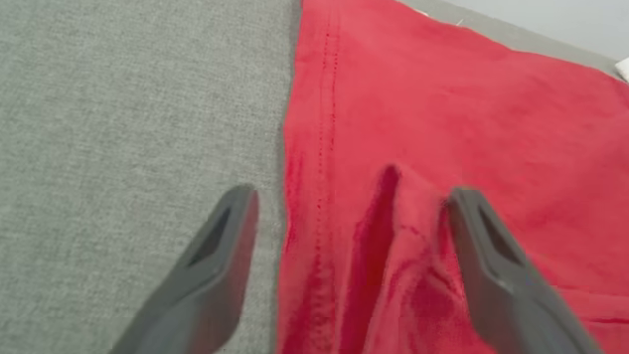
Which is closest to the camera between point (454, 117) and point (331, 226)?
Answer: point (331, 226)
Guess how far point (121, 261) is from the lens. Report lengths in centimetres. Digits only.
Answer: 12.8
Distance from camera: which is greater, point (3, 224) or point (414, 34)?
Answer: point (414, 34)
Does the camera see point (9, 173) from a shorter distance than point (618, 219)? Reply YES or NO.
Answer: YES
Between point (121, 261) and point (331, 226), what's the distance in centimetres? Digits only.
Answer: 6.1
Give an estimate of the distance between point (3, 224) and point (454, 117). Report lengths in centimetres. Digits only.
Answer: 17.2
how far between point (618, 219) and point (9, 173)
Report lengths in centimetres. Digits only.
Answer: 21.9
